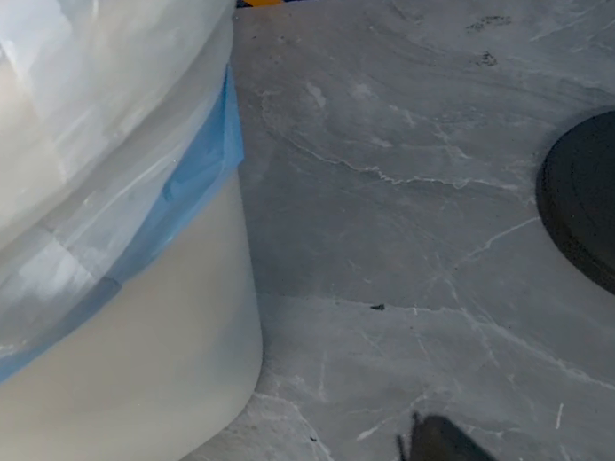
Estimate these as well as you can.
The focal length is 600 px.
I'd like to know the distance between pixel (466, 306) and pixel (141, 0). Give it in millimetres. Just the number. 316
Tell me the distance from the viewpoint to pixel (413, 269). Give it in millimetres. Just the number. 385
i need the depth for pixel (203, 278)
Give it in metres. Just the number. 0.211
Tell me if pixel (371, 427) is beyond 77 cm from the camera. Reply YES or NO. NO
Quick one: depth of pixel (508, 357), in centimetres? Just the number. 36.3
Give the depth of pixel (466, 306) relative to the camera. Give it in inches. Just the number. 14.8
